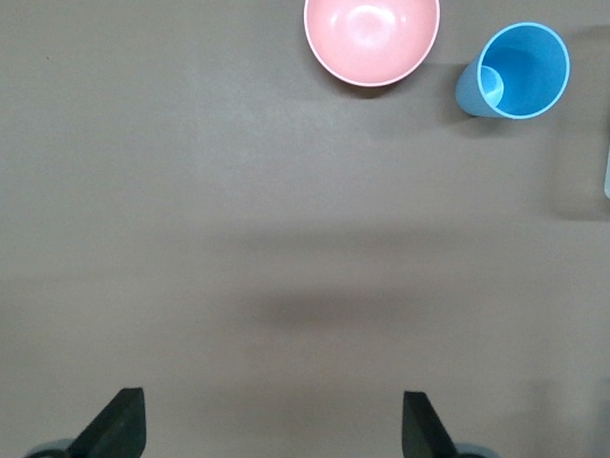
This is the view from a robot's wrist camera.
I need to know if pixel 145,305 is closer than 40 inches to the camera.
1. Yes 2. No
1
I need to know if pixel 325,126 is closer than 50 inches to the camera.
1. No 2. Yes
2
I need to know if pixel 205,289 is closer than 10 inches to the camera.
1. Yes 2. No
2
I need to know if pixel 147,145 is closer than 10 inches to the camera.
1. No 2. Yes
1
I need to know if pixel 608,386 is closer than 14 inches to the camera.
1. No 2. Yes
1
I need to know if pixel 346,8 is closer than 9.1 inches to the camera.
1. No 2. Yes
1
